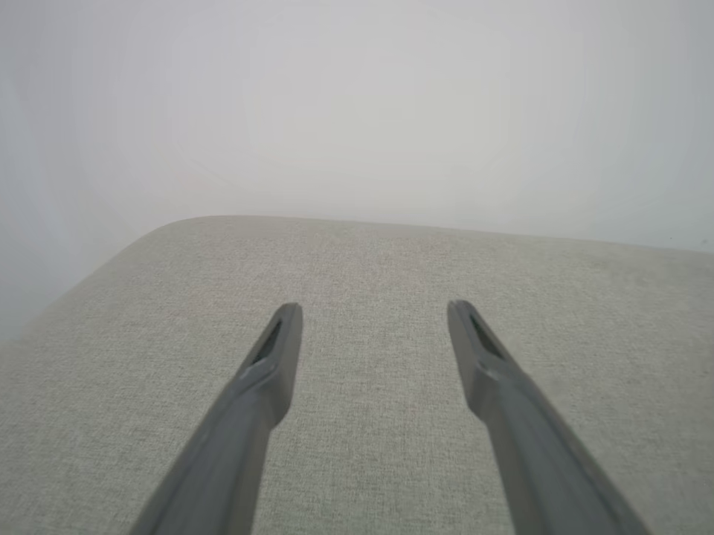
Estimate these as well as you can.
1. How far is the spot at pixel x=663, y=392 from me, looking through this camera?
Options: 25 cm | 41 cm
25 cm
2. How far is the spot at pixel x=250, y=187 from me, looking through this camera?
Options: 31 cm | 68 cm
68 cm
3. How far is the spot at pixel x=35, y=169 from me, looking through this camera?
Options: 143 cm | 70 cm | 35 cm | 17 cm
70 cm
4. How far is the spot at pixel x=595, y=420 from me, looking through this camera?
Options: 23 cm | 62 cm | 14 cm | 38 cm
23 cm
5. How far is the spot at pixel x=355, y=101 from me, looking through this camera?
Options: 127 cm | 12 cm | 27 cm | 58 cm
58 cm
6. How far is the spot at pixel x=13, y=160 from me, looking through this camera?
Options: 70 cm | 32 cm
70 cm
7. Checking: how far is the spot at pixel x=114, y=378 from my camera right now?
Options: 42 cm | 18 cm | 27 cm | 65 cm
27 cm
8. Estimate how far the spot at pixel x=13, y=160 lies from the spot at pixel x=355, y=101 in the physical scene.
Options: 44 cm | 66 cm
66 cm
